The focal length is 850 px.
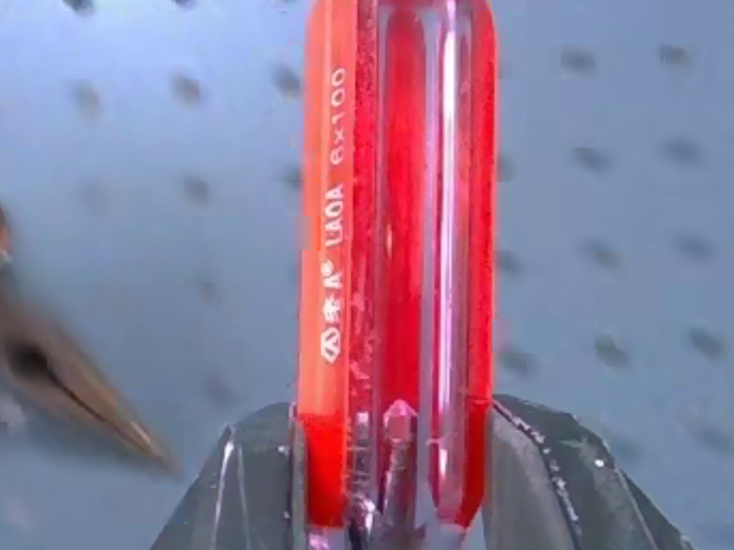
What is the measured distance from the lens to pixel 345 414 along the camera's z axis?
0.318 ft

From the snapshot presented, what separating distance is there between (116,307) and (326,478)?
89mm

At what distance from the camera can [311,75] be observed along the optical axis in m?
0.11

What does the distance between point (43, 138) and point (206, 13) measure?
1.77 inches

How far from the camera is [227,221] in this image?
18.0cm

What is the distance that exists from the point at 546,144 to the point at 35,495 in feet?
0.45

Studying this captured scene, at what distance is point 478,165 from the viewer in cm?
10.2

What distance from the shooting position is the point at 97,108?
0.18 m

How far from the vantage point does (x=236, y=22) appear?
0.19 meters

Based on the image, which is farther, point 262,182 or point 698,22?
point 698,22

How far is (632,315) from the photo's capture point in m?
0.20

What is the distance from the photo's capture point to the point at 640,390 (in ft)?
0.64

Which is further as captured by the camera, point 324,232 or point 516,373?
point 516,373

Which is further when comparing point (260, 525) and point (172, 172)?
point (172, 172)

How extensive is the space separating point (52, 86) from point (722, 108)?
0.15 m

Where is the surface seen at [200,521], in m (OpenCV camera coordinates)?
(-0.015, 0.022, 0.073)

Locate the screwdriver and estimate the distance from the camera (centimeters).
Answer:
(396, 332), 9.6 centimeters

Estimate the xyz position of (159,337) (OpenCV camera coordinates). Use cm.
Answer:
(-4.3, 1.3, 17.2)
